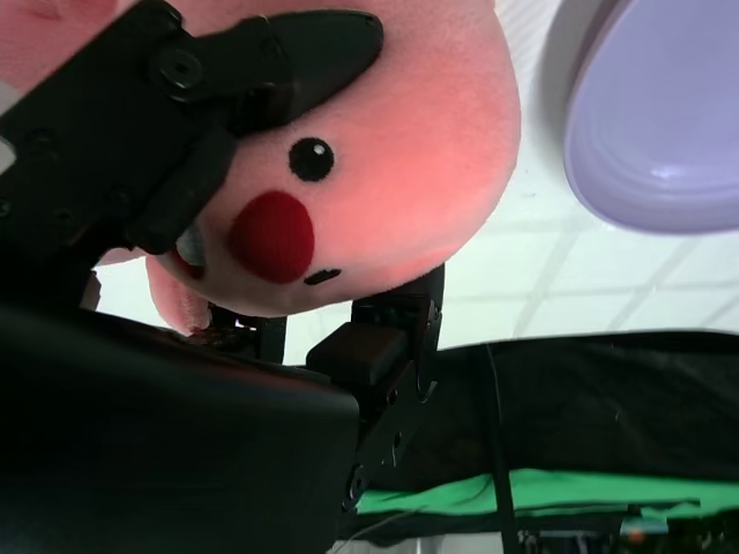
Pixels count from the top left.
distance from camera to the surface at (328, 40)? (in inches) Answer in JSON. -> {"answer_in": 3.3}
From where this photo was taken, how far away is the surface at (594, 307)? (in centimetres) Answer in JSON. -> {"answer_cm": 39.4}
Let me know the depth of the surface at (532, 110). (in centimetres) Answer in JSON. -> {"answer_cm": 21.3}
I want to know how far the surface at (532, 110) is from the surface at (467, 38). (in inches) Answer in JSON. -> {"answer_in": 5.1}
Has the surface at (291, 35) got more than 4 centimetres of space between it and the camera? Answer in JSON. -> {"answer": true}
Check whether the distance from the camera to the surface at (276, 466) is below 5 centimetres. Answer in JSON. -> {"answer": false}
